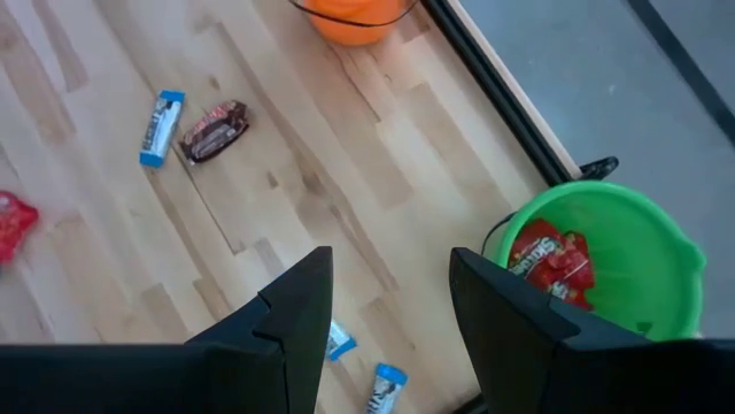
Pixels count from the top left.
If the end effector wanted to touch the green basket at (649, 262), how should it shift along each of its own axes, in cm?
24.4 centimetres to the right / 11.0 centimetres down / 19.6 centimetres forward.

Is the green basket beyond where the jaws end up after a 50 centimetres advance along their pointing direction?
No.

